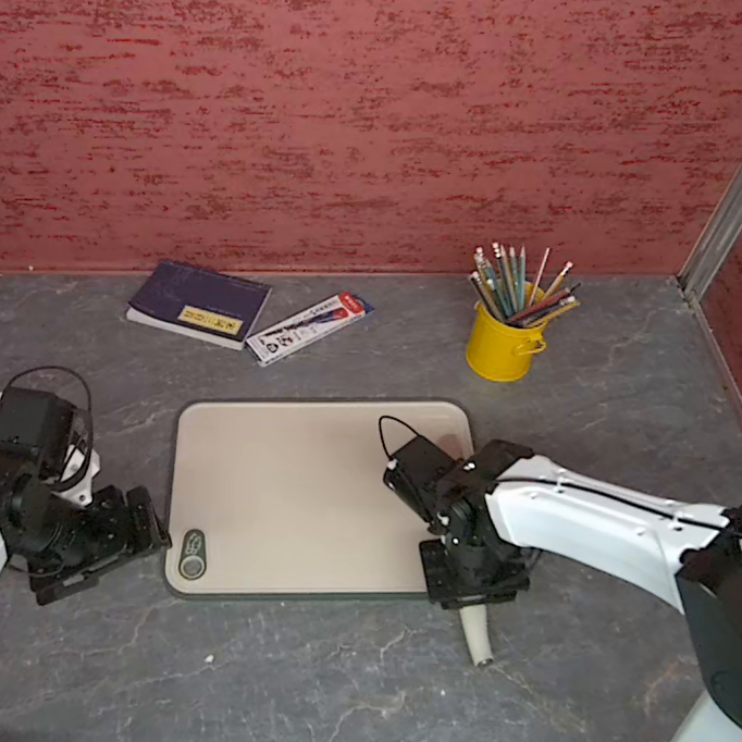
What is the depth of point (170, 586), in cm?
91.3
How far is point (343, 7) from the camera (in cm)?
92.6
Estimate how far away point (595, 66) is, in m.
0.989
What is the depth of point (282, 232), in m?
1.206
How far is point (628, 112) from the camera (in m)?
1.044
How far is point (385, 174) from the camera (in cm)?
112.5
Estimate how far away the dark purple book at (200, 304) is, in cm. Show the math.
Actual span ~ 18.9 cm
Endpoints: (140, 290), (259, 319)
Span in the image = sqrt((259 - 140)**2 + (319 - 290)**2) = 122 px
Focal length ~ 790 px
Distance = focal length * actual span / span in the image = 790 * 18.9 / 122 = 122.4 cm
